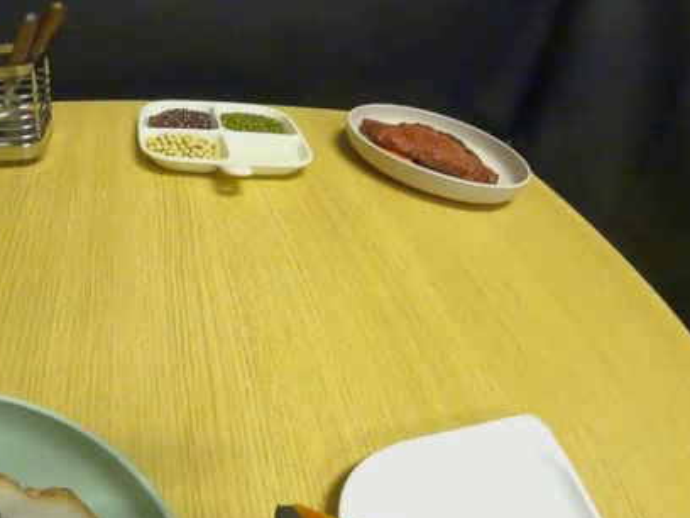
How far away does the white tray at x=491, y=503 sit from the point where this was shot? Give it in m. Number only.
0.244
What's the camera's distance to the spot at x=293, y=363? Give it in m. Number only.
0.287
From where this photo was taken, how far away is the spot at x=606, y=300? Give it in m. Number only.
0.432
